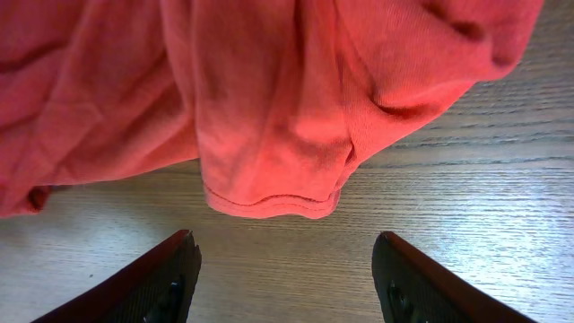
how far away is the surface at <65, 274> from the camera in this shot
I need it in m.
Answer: 0.250 m
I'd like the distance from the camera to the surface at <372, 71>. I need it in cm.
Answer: 12.1 cm
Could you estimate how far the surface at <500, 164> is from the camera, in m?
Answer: 0.147 m
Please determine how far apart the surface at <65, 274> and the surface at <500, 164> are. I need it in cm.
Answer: 33.1 cm
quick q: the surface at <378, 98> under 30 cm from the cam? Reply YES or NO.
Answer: YES
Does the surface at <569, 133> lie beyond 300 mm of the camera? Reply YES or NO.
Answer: NO
